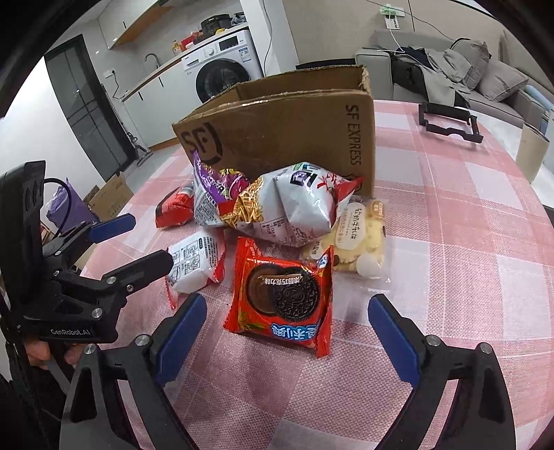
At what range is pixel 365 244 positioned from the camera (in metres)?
0.14

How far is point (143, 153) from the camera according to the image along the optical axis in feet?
6.65

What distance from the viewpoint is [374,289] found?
5.15 inches

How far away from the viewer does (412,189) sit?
0.606 ft

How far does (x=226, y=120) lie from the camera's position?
0.16 m

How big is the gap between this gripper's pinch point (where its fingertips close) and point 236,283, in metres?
0.04

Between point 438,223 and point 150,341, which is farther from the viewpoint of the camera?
point 438,223

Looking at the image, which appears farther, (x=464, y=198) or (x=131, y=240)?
(x=131, y=240)

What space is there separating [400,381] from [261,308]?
0.10 m

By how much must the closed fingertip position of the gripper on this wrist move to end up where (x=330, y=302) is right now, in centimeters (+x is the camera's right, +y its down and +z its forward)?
(2.3, -0.1, -1.3)

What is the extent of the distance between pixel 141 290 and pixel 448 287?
0.28 m

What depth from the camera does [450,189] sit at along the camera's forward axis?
0.569 feet

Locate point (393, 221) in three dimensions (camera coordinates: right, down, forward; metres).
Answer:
(0.091, -0.016, 0.167)

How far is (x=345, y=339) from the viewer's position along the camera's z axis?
0.396 feet

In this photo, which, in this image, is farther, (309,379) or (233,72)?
(233,72)

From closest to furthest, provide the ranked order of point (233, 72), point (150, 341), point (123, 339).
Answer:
point (150, 341), point (123, 339), point (233, 72)

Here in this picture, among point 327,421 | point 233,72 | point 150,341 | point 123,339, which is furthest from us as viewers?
point 233,72

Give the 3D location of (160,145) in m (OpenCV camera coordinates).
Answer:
(-1.522, -1.126, 2.027)

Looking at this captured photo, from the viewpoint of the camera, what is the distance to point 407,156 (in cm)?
21.9

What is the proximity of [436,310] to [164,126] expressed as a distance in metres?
2.55

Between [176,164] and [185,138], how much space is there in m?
0.22

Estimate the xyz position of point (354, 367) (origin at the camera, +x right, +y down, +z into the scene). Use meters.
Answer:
(0.041, 0.077, 0.108)

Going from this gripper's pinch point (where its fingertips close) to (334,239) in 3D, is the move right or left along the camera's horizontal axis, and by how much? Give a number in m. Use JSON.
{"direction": "right", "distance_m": 0.032}

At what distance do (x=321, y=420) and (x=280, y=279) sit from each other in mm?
91

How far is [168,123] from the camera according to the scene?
173.8 centimetres

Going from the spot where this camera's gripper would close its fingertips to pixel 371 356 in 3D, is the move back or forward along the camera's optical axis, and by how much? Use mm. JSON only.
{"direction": "back", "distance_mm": 20}

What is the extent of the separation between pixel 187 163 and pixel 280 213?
0.32 metres
